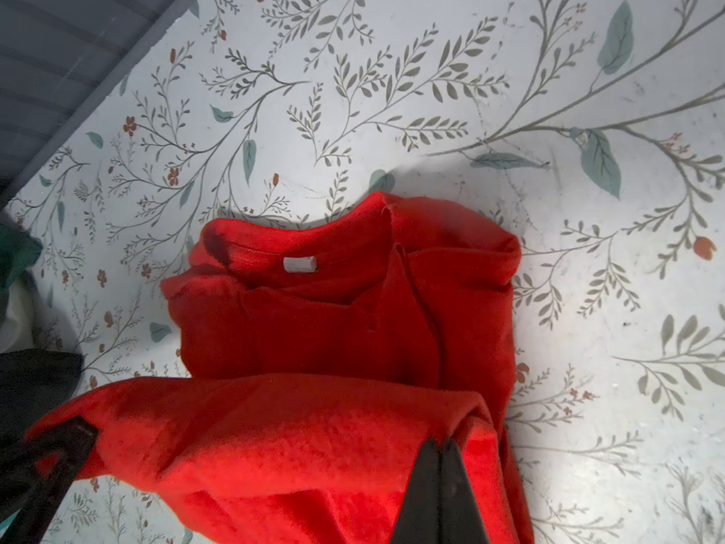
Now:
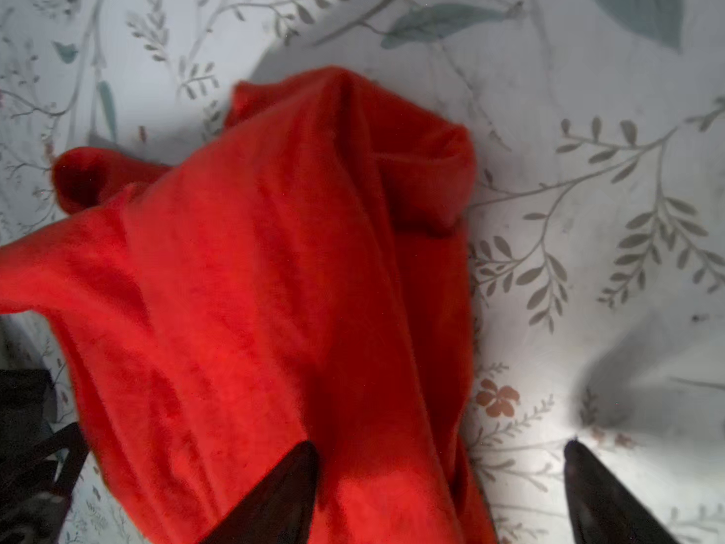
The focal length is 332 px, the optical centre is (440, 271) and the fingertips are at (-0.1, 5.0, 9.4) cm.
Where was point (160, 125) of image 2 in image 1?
[293, 176]
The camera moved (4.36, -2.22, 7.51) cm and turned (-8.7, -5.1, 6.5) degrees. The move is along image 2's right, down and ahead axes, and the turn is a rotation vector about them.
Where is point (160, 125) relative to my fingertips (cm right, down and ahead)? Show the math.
Match in image 1: (293, 176)
Lens distortion: small
With the camera's turn undone = (293, 176) rotated by (8.7, 5.1, -6.5) degrees = (308, 140)
Parallax in x = 308 - 160 = 148 px
Pixels from centre = 308 - 440 = -132 px
Depth = (focal length · move right - pixels from centre · move ahead) / parallax = (332 · 4.36 - (-132) · 7.51) / 148 = (1447.52 - (-991.32)) / 148 = 2438.84 / 148 = 16.5 cm
Right of the camera ≈ -13.9 cm
Down from the camera ≈ -6.8 cm
From the fingertips = (right, down, depth) - fingertips = (-13.9, -6.8, 16.5) - (-0.1, 5.0, 9.4) = (-13.8, -11.8, 7.1) cm
If I closed now, would that point be between the fingertips? no
